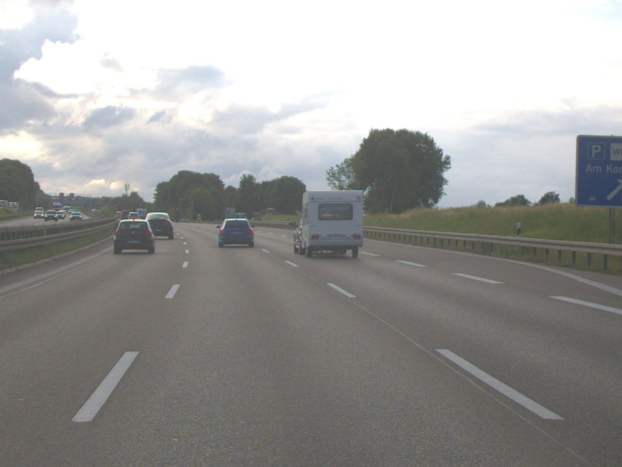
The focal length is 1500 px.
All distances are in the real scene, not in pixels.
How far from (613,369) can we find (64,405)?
590cm

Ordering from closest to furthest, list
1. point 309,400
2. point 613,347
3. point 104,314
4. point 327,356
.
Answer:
point 309,400 < point 327,356 < point 613,347 < point 104,314

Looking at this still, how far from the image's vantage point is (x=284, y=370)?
15.1 meters

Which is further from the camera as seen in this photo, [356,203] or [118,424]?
[356,203]

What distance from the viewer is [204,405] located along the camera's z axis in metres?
12.3

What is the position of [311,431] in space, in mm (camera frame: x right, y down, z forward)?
(1, 1424, 10862)

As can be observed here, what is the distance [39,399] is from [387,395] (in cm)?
298

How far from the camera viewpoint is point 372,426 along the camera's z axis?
1112cm

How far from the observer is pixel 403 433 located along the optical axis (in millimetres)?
10714

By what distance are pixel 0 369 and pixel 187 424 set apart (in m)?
4.73

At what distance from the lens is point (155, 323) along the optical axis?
21632 millimetres

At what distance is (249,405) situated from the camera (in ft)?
40.5

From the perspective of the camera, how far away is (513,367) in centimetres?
1541

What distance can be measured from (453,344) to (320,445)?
800cm

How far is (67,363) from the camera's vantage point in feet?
51.7

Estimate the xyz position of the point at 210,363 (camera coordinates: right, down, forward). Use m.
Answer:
(-1.07, 1.36, 15.82)

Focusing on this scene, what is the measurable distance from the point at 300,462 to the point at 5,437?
2353 millimetres

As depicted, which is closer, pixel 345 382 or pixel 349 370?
pixel 345 382

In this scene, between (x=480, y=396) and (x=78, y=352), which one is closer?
(x=480, y=396)

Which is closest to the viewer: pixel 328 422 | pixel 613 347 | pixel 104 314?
pixel 328 422

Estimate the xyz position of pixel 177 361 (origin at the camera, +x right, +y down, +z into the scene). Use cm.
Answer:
(-142, 135, 1589)

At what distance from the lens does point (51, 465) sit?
935 centimetres

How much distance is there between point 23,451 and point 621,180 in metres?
45.3
